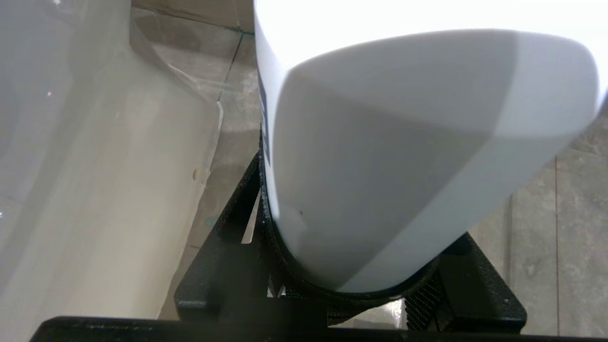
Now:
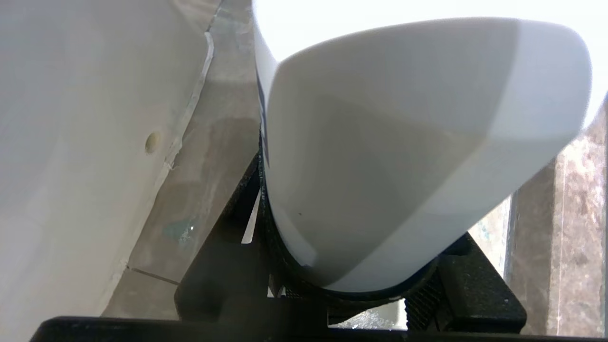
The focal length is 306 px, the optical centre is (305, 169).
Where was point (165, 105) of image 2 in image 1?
[200, 151]
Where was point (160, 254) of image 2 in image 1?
[204, 235]
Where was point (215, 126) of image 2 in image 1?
[228, 159]
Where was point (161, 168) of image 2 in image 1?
[200, 187]
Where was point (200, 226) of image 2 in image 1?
hidden
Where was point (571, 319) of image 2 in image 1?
hidden
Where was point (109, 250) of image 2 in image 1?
[179, 232]
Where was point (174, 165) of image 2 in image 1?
[206, 184]
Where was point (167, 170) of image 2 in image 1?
[203, 188]
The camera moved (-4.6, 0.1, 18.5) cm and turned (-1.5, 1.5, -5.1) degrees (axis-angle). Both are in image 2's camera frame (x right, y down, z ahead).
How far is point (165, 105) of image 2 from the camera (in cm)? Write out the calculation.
Match in image 1: (200, 151)
Lens distortion: small
Without the rotation = (200, 151) rotated by (1.5, -1.5, 5.1) degrees = (193, 133)
Parallax in x = 193 - 165 = 28 px
Pixels from centre = 193 - 305 = -112 px
Depth = (focal length * move right - pixels from centre * move ahead) / parallax = (306 * (-4.6) - (-112) * 18.5) / 28 = (-1407.6 - (-2072)) / 28 = 664.4 / 28 = 23.7 cm
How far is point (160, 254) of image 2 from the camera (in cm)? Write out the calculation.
Match in image 1: (204, 235)
Lens distortion: small
Without the rotation = (204, 235) rotated by (1.5, -1.5, 5.1) degrees = (190, 218)
Parallax in y = 218 - 254 = -36 px
Pixels from centre = 218 - 169 = 49 px
Depth = (focal length * move down - pixels from centre * move ahead) / parallax = (306 * 0.1 - 49 * 18.5) / (-36) = (30.6 - 906.5) / (-36) = -875.9 / (-36) = 24.3 cm
